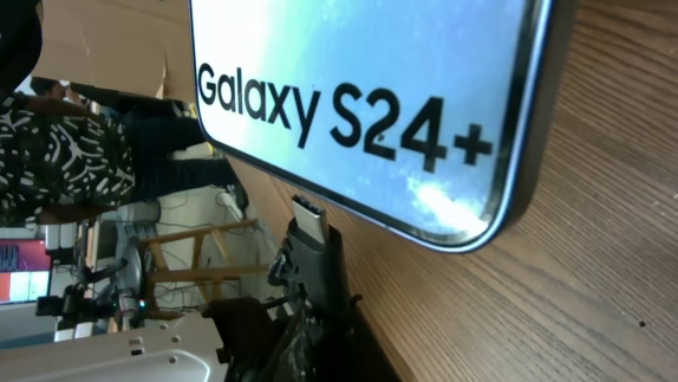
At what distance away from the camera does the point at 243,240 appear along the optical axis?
2.571 metres

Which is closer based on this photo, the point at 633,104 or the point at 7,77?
the point at 7,77

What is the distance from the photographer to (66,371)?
0.876ft

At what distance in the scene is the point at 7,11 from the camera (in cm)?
13.5

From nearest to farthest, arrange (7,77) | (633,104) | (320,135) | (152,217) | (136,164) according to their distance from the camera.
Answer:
(320,135)
(7,77)
(633,104)
(136,164)
(152,217)

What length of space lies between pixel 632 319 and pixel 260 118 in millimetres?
282

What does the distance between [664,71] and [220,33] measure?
0.902ft

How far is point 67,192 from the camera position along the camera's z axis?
4.872ft

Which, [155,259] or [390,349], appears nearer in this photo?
[390,349]

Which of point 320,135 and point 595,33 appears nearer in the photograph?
point 320,135

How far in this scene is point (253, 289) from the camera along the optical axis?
2.330 m

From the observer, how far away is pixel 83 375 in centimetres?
27.1

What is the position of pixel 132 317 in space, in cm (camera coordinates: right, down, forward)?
(-88.4, 54.2, 164.4)

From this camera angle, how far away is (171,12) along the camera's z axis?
665 mm

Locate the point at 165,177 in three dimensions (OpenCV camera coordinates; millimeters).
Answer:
(-796, -61, 1754)

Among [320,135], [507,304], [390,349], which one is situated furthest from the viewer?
[390,349]

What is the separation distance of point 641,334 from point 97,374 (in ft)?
1.207

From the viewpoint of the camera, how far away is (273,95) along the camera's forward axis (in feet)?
0.220

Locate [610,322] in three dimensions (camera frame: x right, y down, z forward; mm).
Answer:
(179, 87, 253)

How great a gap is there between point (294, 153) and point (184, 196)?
3.739 meters

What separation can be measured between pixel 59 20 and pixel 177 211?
3.296m

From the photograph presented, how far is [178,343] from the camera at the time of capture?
31.7 centimetres

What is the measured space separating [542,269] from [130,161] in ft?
5.662
